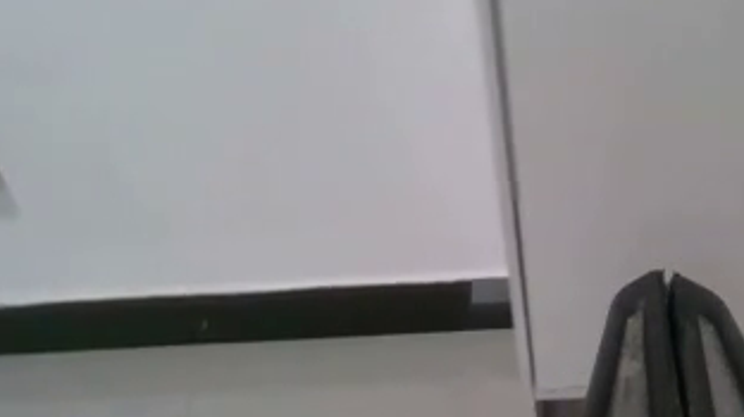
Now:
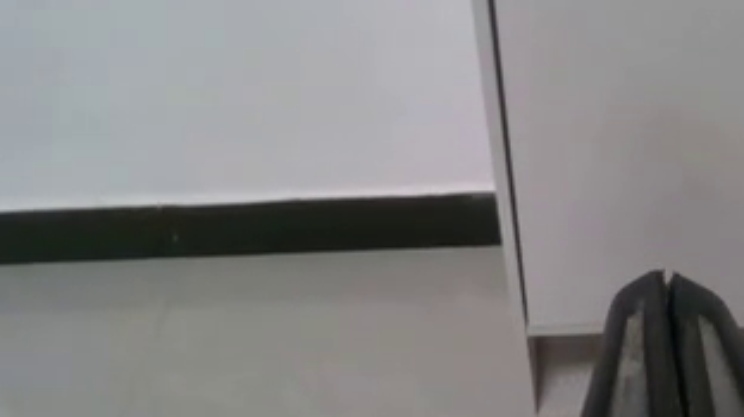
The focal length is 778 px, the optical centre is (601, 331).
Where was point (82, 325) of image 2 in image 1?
[114, 406]
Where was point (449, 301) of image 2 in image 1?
[461, 379]
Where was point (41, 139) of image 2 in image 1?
[90, 235]
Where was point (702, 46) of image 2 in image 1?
[686, 132]
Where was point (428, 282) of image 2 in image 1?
[440, 362]
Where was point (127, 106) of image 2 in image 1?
[170, 203]
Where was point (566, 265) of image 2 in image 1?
[571, 331]
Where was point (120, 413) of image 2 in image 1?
out of view
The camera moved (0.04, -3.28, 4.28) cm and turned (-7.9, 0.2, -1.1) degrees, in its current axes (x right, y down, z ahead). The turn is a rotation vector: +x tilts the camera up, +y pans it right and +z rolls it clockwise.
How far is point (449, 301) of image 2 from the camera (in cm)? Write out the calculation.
Match in image 1: (461, 379)
Lens distortion: small
Without the rotation = (461, 379) rotated by (7.9, -0.2, 1.1) degrees = (458, 269)
Disparity in y = 269 - 301 = -32 px
Pixels from centre = 269 - 331 = -62 px
Depth = (focal length · move down - pixels from centre · move ahead) / disparity = (778 · (-3.28) - (-62) · 4.28) / (-32) = (-2551.84 - (-265.36)) / (-32) = -2286.48 / (-32) = 71.5 cm
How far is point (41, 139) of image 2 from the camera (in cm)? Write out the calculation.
Match in image 1: (90, 235)
Lens distortion: small
Without the rotation = (90, 235) rotated by (7.9, -0.2, 1.1) degrees = (75, 113)
Disparity in x = 75 - 41 = 34 px
Pixels from centre = 75 - 601 = -526 px
Depth = (focal length · move right - pixels from centre · move ahead) / disparity = (778 · 0.04 - (-526) · 4.28) / 34 = (31.12 - (-2251.28)) / 34 = 2282.4 / 34 = 67.1 cm
